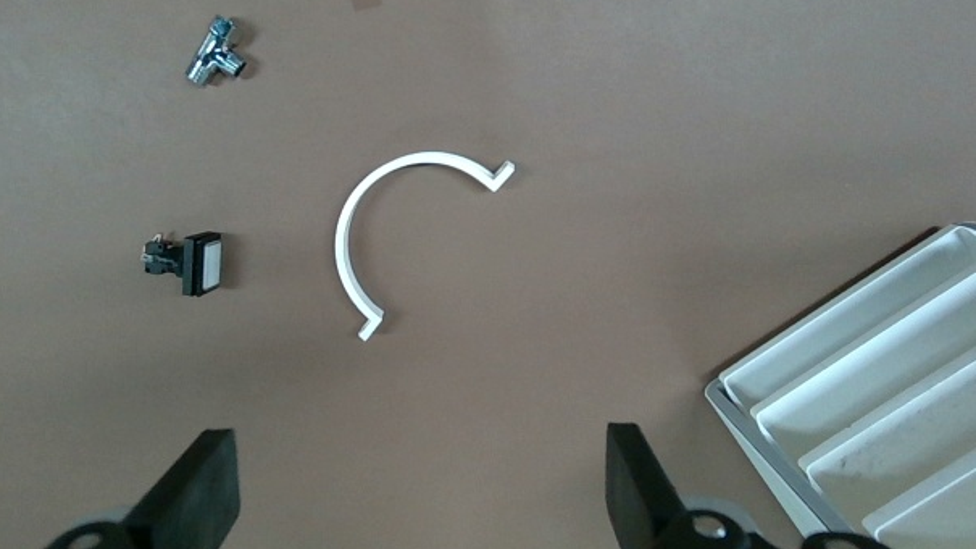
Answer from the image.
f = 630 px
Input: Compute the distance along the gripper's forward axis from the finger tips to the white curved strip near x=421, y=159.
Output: It's 376 millimeters.
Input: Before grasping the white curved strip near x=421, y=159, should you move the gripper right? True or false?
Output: False
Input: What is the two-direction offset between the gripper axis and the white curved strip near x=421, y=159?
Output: Shift 27 millimeters to the left and 67 millimeters up.
